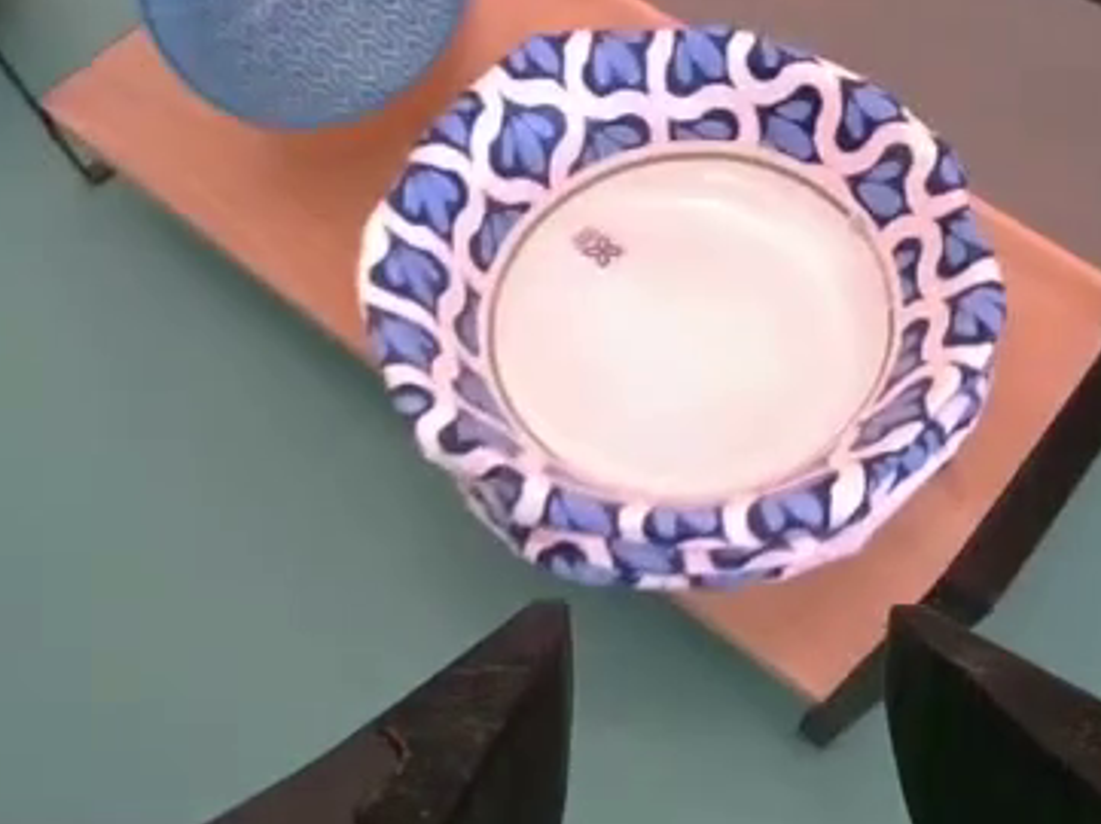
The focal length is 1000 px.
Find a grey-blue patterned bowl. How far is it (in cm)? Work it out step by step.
Pixel: (599, 105)
Endpoints: (469, 88), (892, 511)
Size in the image = sqrt((892 - 469)^2 + (511 - 88)^2) = 598 px
Real size ≈ 18.6 cm
Distance from the camera = focal length * real size / size in the image = 1000 * 18.6 / 598 = 31.1 cm
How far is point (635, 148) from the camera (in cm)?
34.2
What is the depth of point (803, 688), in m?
0.315
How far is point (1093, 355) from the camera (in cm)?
36.1
